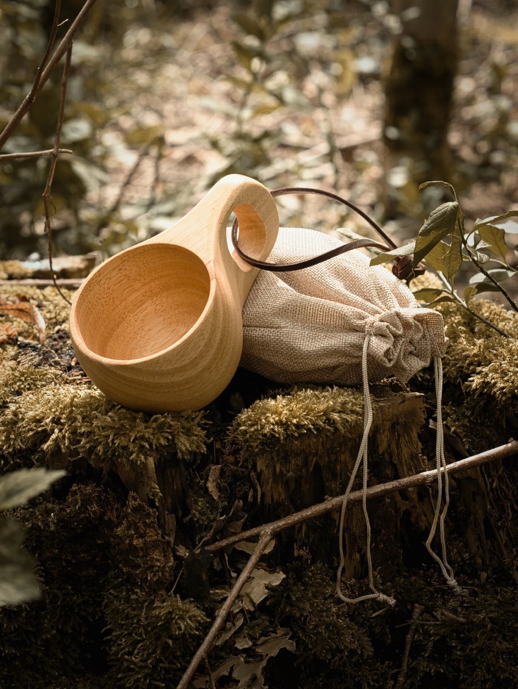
Query: how far between the leather cord loop at (399,262) and the pouch drawstring cord at (346,497)
Use a full sentence.
Result: A straight line from the leather cord loop at (399,262) to the pouch drawstring cord at (346,497) would be 13.1 cm long.
Query: What distance separates the leather cord loop at (399,262) from the camera? Use a full sentence.
Result: The leather cord loop at (399,262) sits 47.1 cm from the camera.
Query: Depth of the wooden kuksa cup at (176,304) from the viewer? Use a full sentence.
Result: In camera coordinates, the wooden kuksa cup at (176,304) has a depth of 45.6 cm.
Query: What depth would a depth sensor at the camera report for the pouch drawstring cord at (346,497)? Use a full sentence.
Result: The pouch drawstring cord at (346,497) appears at a camera distance of 42.3 cm.
Query: From this vantage point, how far off is pixel (361,321)? Use a full sentence.
Result: Pixel (361,321) is at a depth of 42.7 cm.
Query: camera to pixel (158,399) distance pls
Use a full sentence.
Result: Measured from the camera, pixel (158,399) is 40.3 cm away.
Query: Find the real distance, not the image one, between pixel (361,321) and pixel (158,399). Use a full sentence.
Result: Measured point to point, pixel (361,321) and pixel (158,399) are 10.5 cm apart.
